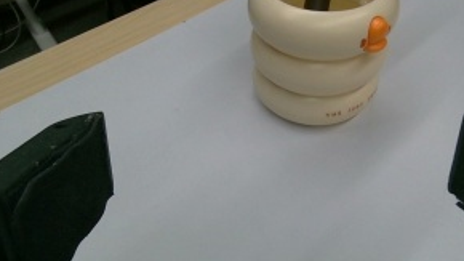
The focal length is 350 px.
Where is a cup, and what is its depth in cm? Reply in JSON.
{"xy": [319, 48], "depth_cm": 21.7}
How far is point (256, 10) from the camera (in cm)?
23.0
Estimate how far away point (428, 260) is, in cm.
20.8
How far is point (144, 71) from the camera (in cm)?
33.6
